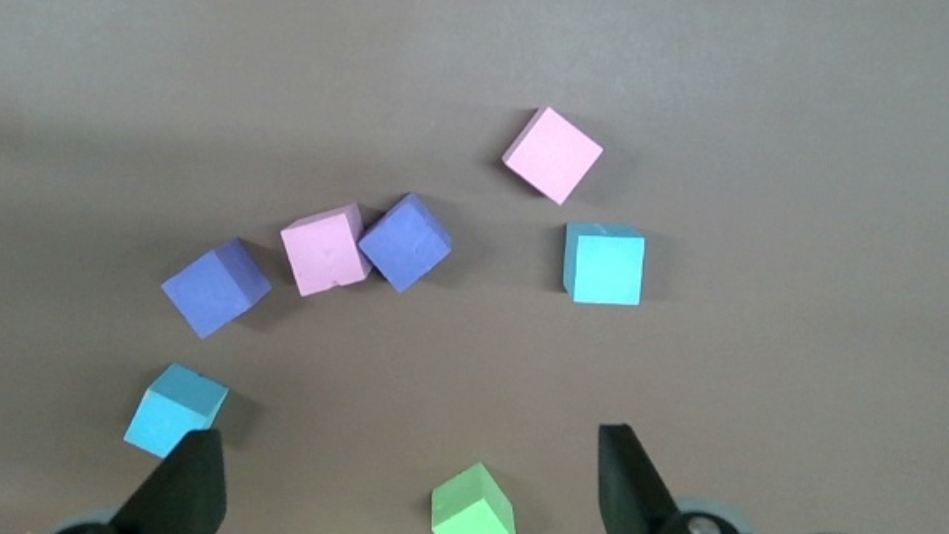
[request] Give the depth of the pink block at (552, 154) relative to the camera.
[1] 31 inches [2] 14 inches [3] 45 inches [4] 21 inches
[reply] 4
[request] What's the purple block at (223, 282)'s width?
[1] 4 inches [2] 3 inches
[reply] 2
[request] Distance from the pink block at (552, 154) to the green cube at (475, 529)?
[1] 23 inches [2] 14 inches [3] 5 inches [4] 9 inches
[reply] 2
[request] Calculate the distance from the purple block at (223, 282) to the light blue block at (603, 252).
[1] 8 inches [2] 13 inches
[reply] 2
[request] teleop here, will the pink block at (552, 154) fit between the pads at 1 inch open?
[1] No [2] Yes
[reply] 1
